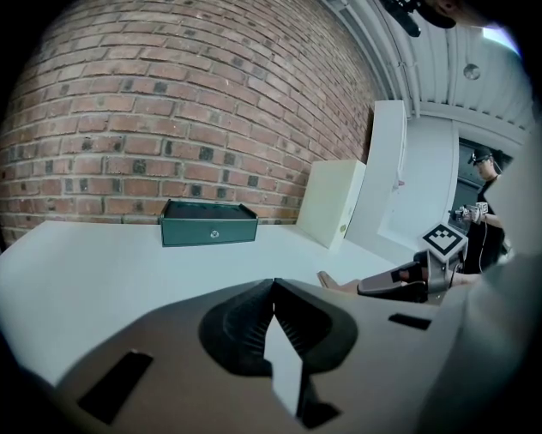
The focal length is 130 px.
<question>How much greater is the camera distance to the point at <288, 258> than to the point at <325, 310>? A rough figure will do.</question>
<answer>11 inches</answer>
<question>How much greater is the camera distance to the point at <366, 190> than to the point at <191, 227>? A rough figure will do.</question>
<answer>26 inches</answer>
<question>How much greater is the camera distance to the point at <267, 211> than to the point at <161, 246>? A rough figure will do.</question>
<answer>13 inches</answer>
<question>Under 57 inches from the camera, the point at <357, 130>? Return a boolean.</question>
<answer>true</answer>
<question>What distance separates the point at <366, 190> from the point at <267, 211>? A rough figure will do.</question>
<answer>35 inches</answer>
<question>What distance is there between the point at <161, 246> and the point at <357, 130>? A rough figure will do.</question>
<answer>51 inches</answer>
